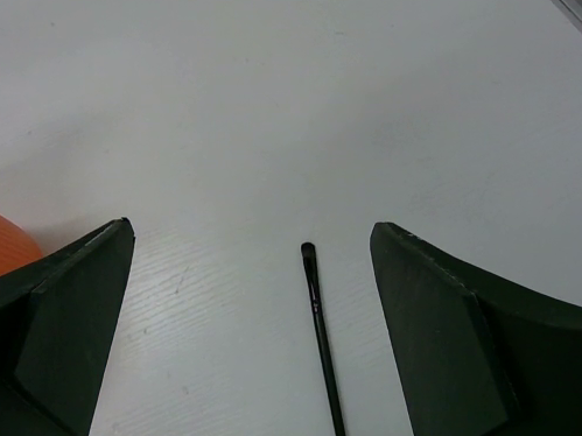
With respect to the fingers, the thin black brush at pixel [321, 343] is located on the right.
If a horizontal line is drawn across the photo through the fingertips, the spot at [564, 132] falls above it.
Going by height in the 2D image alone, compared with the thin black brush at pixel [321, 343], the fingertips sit higher.
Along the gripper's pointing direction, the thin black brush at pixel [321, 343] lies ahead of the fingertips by 3.1 centimeters.
